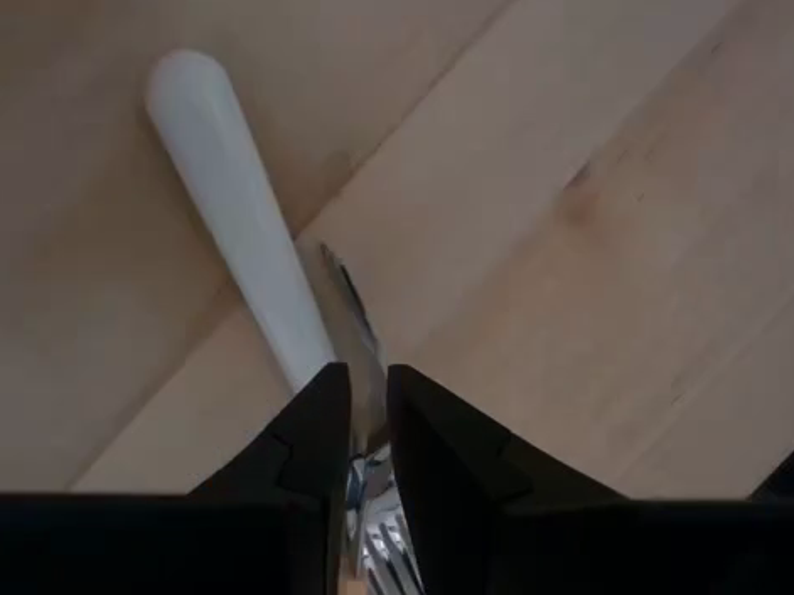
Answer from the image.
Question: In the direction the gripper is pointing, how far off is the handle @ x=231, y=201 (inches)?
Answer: 1.0

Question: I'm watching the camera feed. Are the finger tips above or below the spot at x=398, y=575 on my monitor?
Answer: above

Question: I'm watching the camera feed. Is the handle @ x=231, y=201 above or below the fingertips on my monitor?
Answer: above

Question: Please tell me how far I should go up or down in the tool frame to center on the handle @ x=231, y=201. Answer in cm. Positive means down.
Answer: -3.4

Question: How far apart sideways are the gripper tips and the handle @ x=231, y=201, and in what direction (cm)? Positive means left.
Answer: 3.1

